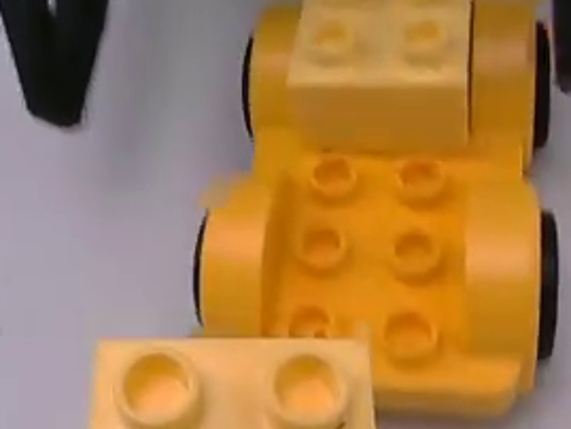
Tell me the distance from the viewpoint to pixel (340, 402). Answer in m. About 0.092 m
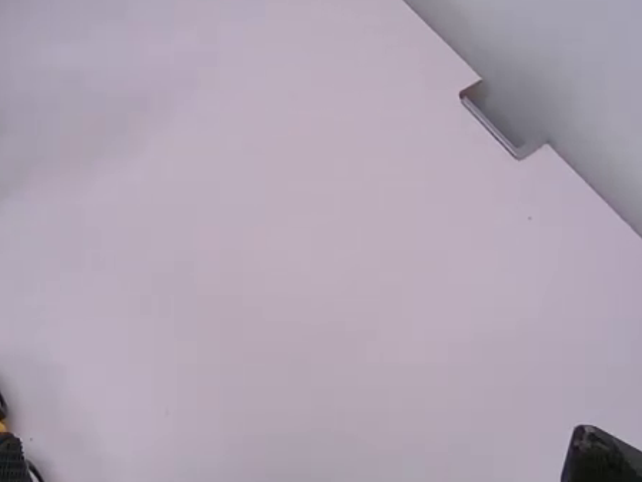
Tell me the distance from the viewpoint to pixel (431, 437). Answer in m. About 0.290 m
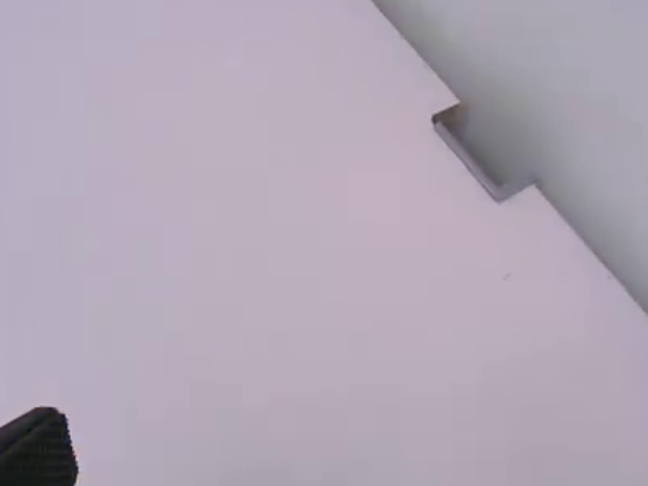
Tell me the distance from the viewpoint to pixel (260, 462). Answer in m. About 0.256 m
